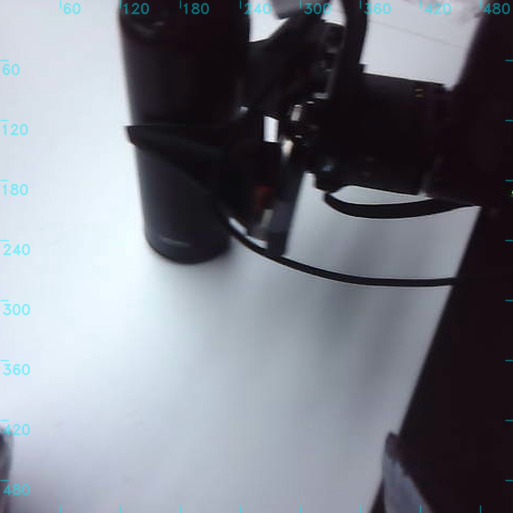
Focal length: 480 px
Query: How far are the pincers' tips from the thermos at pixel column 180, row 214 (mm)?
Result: 225 mm
